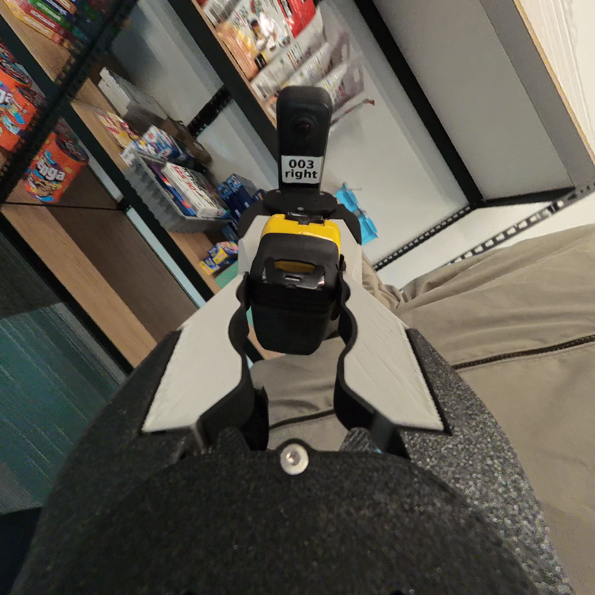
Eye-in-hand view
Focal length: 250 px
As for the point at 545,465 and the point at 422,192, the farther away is the point at 422,192.
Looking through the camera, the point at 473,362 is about 0.216 m away.
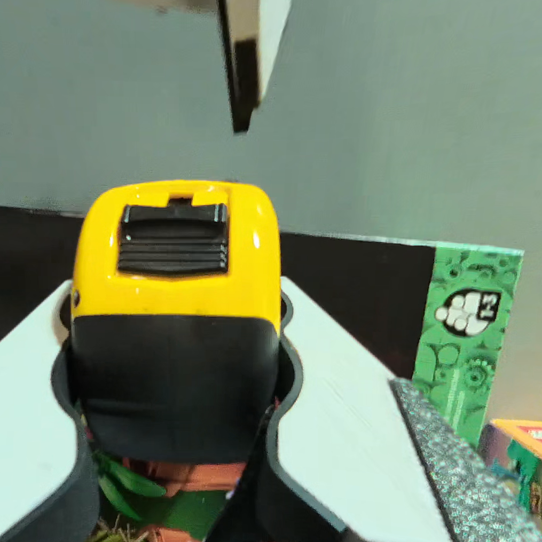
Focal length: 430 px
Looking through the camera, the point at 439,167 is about 0.239 m away.
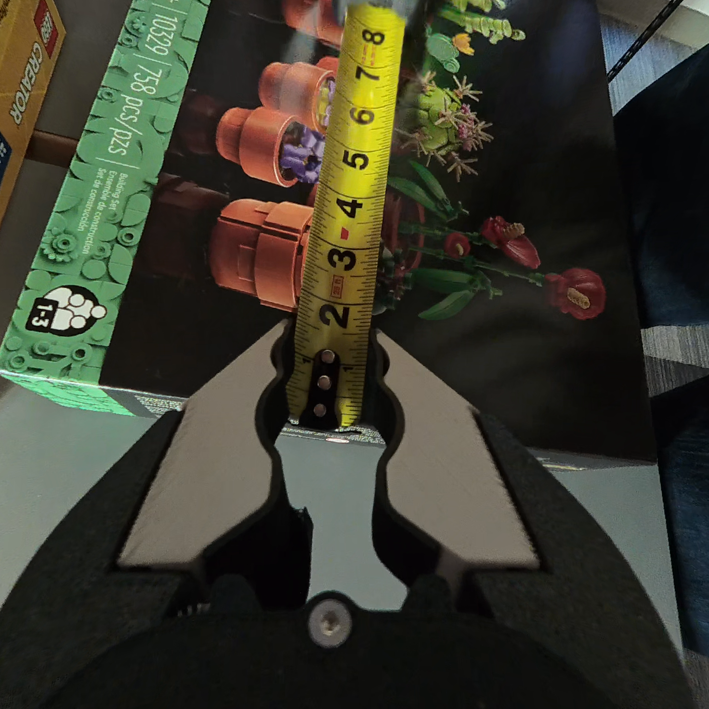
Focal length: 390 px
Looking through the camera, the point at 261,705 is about 0.042 m away.
